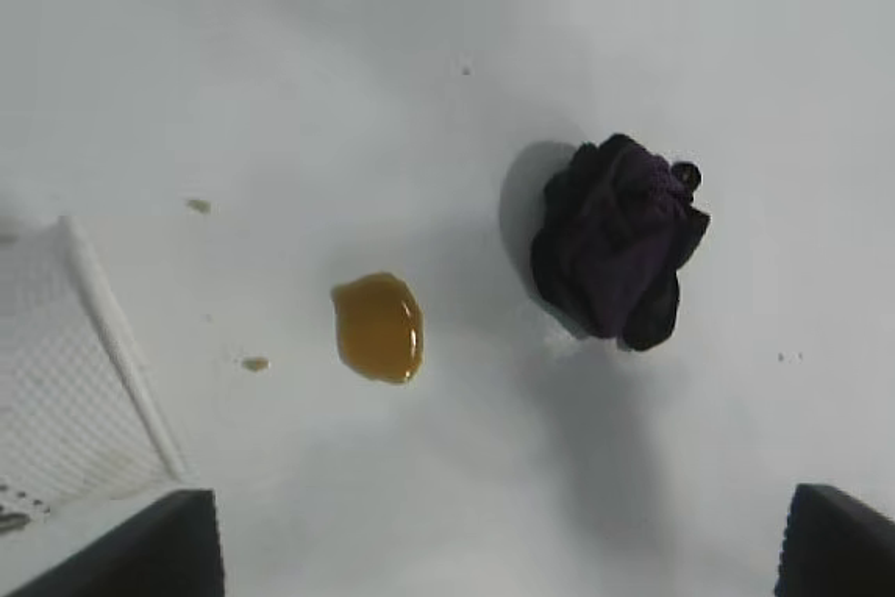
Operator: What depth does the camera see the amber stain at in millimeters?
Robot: The amber stain is at a depth of 359 millimetres.
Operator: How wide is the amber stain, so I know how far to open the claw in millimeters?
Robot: To fit around the amber stain, the fingers should spread 37 millimetres.
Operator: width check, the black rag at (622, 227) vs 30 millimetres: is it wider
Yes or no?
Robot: yes
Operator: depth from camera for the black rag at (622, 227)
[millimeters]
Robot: The z-distance from the camera to the black rag at (622, 227) is 372 millimetres.
